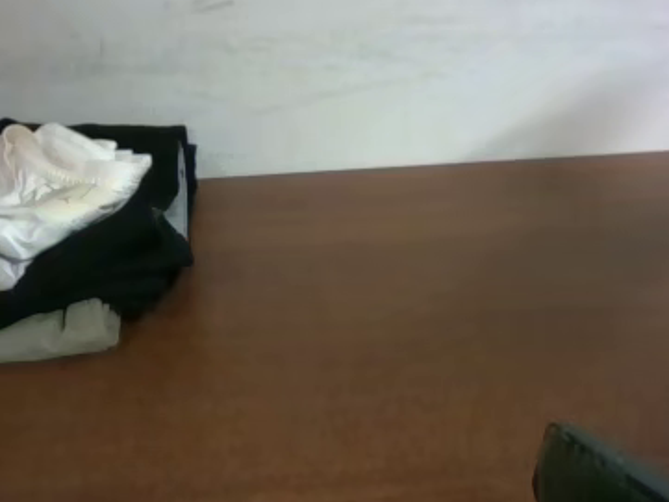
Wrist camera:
shallower of pixel (486, 206) and pixel (186, 278) = pixel (186, 278)
pixel (197, 267) depth estimate = 46.7 centimetres
distance from camera to pixel (545, 217) = 54.4 centimetres
pixel (164, 436) depth value = 31.8 centimetres
